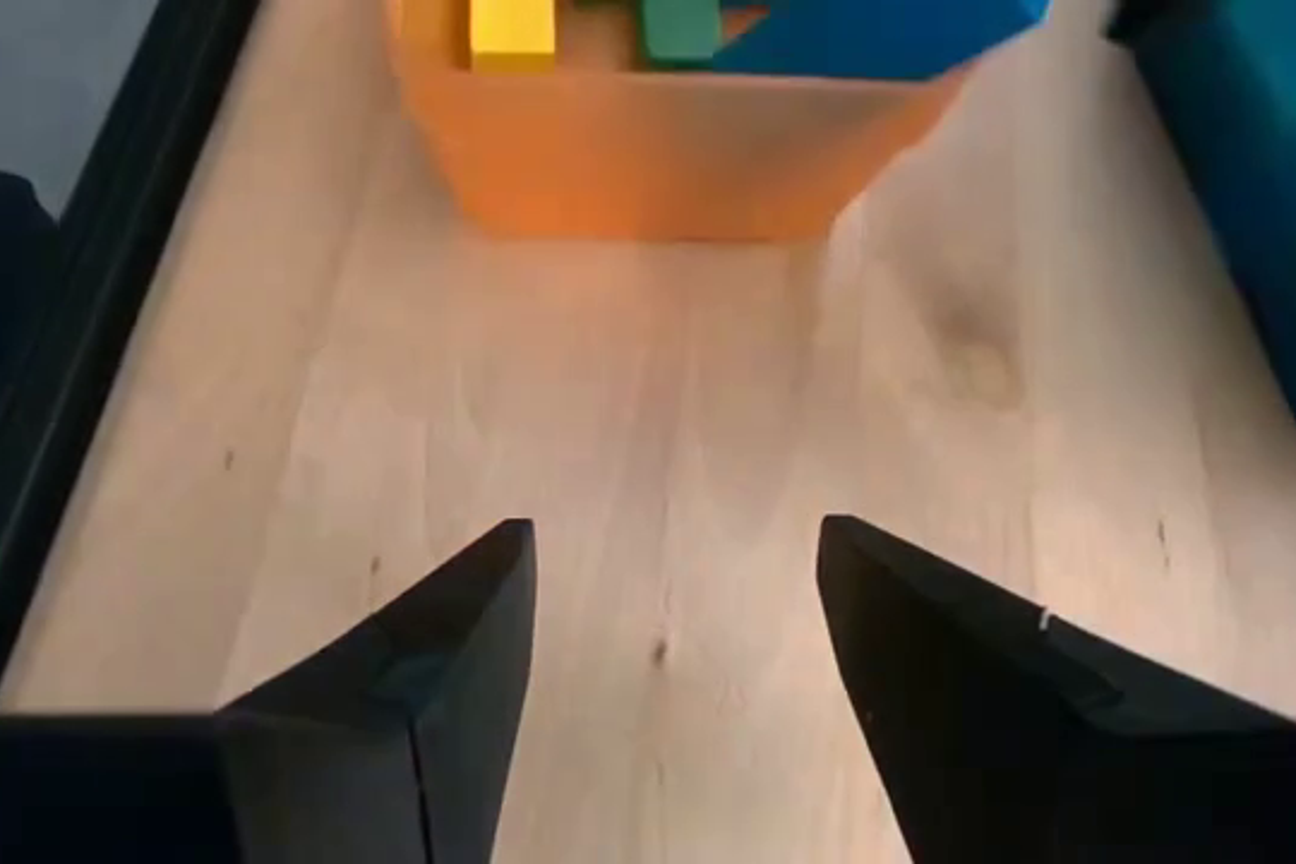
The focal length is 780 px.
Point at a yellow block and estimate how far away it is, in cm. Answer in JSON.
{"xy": [498, 51], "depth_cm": 16.6}
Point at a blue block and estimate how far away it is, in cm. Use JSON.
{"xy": [889, 39], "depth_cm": 15.7}
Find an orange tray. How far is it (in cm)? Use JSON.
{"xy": [589, 147], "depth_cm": 17.5}
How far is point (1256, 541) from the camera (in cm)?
19.7
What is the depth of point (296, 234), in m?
0.213
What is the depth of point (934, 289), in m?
0.217
